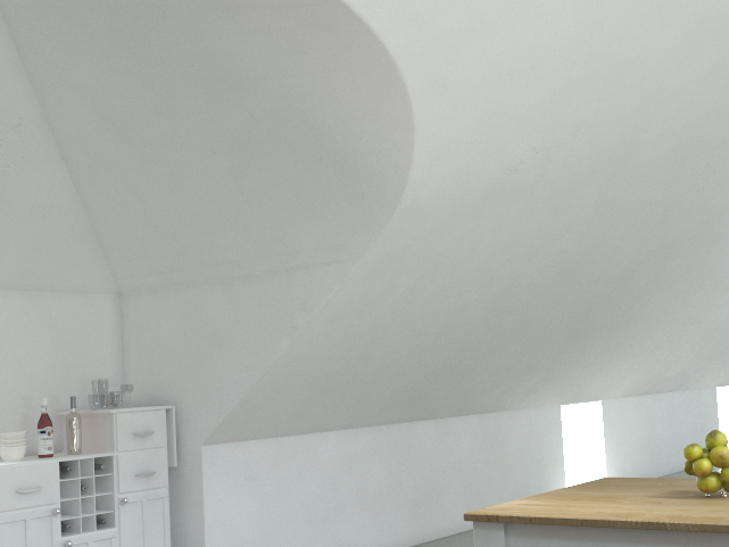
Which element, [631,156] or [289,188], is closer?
[289,188]

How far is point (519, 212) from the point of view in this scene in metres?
5.78

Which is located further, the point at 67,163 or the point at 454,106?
the point at 67,163

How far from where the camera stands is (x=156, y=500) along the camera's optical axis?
5.93 meters

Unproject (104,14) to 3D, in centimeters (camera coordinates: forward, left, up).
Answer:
(438, 110, 110)

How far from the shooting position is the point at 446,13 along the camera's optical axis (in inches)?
160

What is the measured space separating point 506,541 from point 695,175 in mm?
4324

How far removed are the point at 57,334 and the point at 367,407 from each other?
208 centimetres

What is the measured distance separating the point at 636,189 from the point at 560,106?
5.04 feet

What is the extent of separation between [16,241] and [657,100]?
144 inches

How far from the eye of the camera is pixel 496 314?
267 inches

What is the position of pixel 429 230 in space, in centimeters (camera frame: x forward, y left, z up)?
(539, -35, 23)

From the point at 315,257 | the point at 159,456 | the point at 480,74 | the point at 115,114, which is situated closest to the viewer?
the point at 480,74

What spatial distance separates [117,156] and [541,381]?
4467 mm

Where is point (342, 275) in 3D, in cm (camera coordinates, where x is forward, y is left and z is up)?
(533, 11, -1)

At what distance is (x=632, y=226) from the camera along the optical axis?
6.87m

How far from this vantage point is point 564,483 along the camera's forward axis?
9239 millimetres

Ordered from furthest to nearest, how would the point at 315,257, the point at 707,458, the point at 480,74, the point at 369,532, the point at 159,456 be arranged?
the point at 369,532
the point at 159,456
the point at 315,257
the point at 480,74
the point at 707,458

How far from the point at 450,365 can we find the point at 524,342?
75cm

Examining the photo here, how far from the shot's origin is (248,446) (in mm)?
6252

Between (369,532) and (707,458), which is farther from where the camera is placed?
(369,532)

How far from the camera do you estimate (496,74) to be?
4584 mm

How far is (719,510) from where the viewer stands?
2.90 metres
